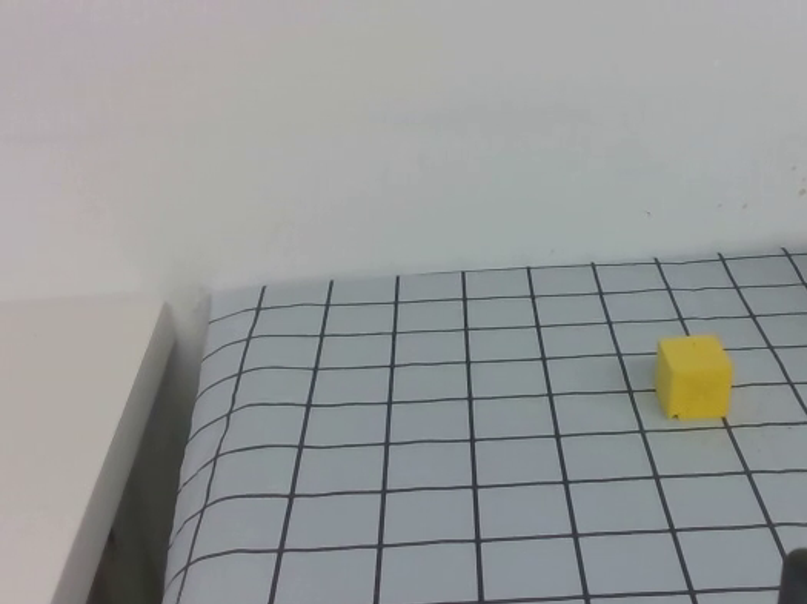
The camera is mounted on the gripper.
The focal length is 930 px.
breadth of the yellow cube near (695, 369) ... 4.1 centimetres.
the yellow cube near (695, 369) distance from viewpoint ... 49.2 centimetres.
